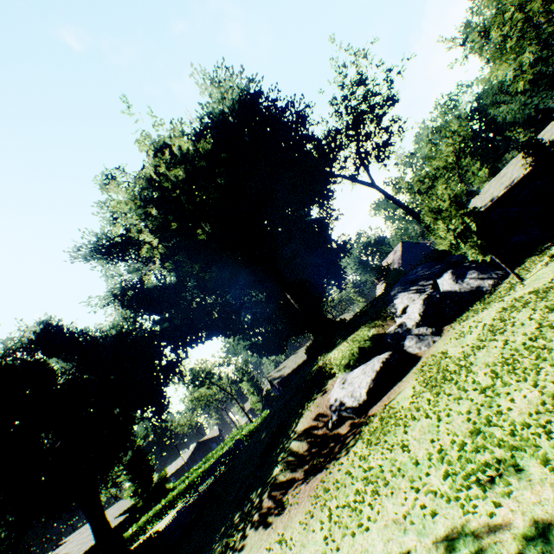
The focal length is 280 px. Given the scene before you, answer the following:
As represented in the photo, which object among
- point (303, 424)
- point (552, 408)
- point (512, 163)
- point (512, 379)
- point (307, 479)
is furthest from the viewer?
point (512, 163)

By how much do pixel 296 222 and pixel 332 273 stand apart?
685 inches

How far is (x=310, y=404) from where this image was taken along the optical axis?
1434 centimetres

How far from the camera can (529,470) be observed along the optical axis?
3.65 m

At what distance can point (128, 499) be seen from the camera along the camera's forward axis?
55688mm

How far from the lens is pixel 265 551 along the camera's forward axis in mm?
7035

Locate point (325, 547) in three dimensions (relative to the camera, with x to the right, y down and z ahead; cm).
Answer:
(96, 528, 541)

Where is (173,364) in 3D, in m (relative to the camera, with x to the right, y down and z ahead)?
(-12.60, 10.71, 33.75)

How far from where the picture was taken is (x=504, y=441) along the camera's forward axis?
14.1 ft

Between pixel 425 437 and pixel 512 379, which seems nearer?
pixel 512 379

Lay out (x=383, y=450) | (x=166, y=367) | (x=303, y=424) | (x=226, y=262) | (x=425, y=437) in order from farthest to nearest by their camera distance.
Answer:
(x=166, y=367) > (x=226, y=262) > (x=303, y=424) > (x=383, y=450) > (x=425, y=437)

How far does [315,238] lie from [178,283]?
21.4 meters

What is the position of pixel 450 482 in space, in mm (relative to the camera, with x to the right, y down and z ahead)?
(2761, 3270, 4406)

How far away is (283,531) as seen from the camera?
730 cm

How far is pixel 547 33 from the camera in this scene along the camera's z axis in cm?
5225

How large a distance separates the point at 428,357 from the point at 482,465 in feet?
24.7

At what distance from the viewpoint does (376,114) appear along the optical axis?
23297mm

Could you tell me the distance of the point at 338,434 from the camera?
426 inches

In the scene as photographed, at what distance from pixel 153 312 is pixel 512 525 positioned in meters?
34.2

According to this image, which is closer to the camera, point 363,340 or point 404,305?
point 363,340

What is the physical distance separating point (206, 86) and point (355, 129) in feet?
49.6

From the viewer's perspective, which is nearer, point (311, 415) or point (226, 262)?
point (311, 415)

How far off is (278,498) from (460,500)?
7443mm
